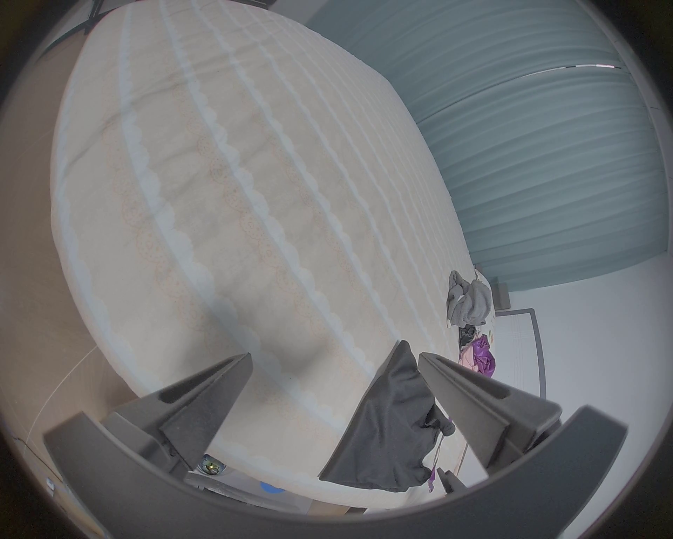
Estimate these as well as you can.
What depth does the camera see pixel (x=380, y=261) at?
10.6 inches
Pixel (x=419, y=220) vs pixel (x=251, y=177), which is nearer the lens?
Pixel (x=251, y=177)
At what distance from the camera does pixel (x=204, y=303) appear?
4.4 inches
Tell me how far into the scene pixel (x=369, y=367) sits, measured from the camera.
8.4 inches
